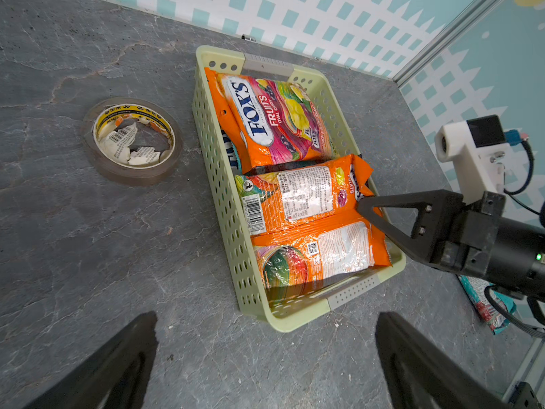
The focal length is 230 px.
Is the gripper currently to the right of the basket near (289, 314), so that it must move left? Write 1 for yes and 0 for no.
0
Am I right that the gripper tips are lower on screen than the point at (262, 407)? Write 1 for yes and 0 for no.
0
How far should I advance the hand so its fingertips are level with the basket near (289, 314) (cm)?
about 7.3 cm
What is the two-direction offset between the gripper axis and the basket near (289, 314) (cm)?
right: 2.2 cm, then down: 8.6 cm
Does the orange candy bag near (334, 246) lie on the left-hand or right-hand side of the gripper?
right
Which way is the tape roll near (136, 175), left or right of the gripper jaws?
left
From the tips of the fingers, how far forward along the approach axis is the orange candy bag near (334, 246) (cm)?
about 13.9 cm
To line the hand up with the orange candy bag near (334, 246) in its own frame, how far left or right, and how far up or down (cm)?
right: 7.7 cm, then down: 6.9 cm
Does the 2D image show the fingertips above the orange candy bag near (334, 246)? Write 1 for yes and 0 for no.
0
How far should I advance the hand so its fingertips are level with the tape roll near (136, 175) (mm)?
about 165 mm
